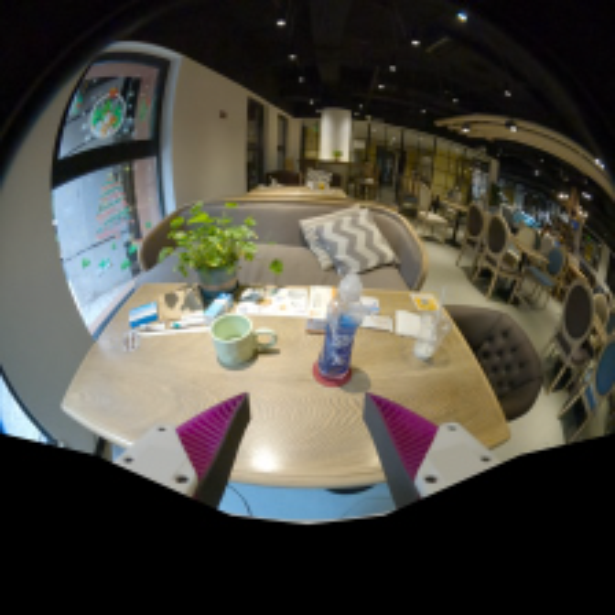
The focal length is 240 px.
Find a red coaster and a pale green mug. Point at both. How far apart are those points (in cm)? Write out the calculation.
Red coaster: at (319, 377), depth ≈ 52.4 cm
Pale green mug: at (231, 330), depth ≈ 57.3 cm
Difference across the image ≈ 23.7 cm
Depth difference = 57.3 - 52.4 = 4.9 cm
Total distance = √(difference across the image² + depth difference²) = √(23.7² + 4.9²) = 24.2 cm
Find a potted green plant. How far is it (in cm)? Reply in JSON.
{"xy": [212, 245], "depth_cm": 63.5}
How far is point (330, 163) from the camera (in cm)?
411.0
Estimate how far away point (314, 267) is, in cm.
143.2
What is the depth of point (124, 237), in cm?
126.9
